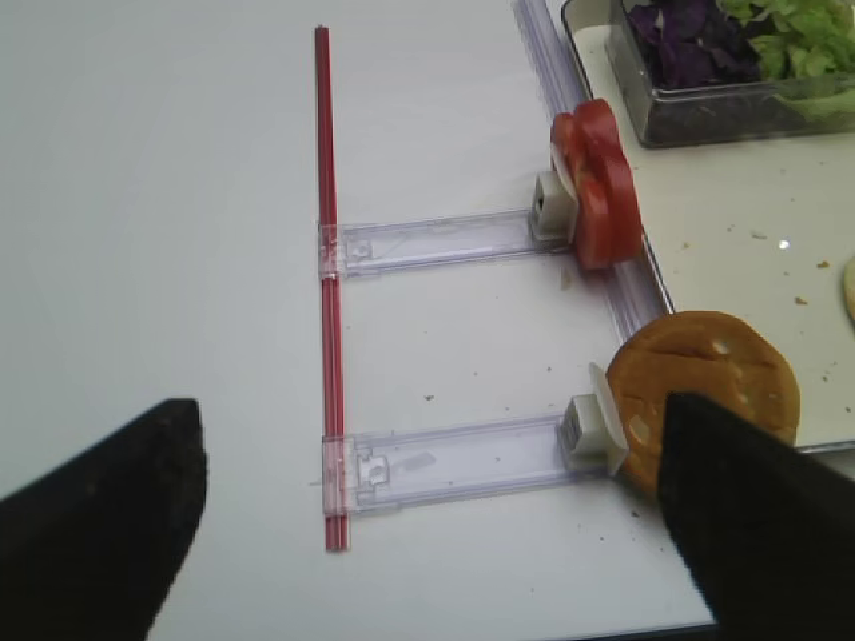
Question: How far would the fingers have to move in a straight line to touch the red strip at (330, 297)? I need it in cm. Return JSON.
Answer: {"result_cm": 27.4}

